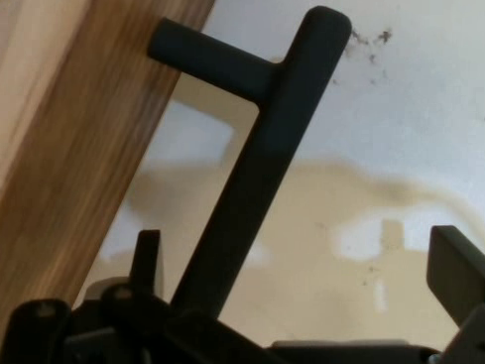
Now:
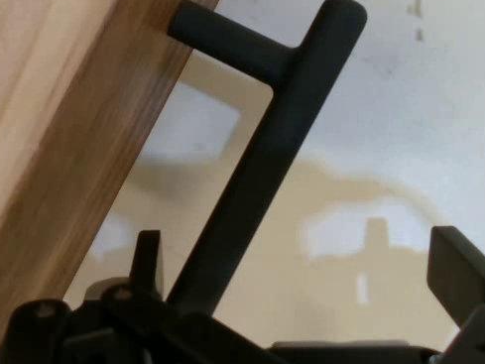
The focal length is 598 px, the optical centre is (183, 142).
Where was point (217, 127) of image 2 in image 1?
[342, 204]
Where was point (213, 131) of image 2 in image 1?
[337, 208]
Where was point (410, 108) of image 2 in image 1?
out of view
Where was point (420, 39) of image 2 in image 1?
out of view
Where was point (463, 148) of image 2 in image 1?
out of view
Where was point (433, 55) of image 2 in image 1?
out of view
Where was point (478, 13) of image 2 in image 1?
out of view
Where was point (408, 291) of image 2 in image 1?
out of view
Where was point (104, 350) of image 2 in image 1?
on the gripper
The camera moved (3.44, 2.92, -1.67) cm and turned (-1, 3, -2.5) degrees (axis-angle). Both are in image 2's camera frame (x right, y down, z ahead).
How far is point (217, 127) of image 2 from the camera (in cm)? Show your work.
Same point in image 1: (342, 204)
Lens distortion: small
Without the rotation = (342, 204) rotated by (1, -3, 2.5) degrees = (306, 199)
Shift in x = 306 − 217 = 89 px
Pixels from centre = 306 − 183 = 123 px
Depth = (focal length × move right − pixels from centre × move ahead) ÷ shift = (598 × 3.44 − 123 × (-1.67)) ÷ 89 = (2057.12 − (-205.41)) ÷ 89 = 2262.53 ÷ 89 = 25.4 cm
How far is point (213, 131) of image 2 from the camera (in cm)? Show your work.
Same point in image 1: (337, 208)
Lens distortion: small
Without the rotation = (337, 208) rotated by (1, -3, 2.5) degrees = (301, 203)
Shift in x = 301 − 213 = 88 px
Pixels from centre = 301 − 183 = 118 px
Depth = (focal length × move right − pixels from centre × move ahead) ÷ shift = (598 × 3.44 − 118 × (-1.67)) ÷ 88 = (2057.12 − (-197.06)) ÷ 88 = 2254.18 ÷ 88 = 25.6 cm
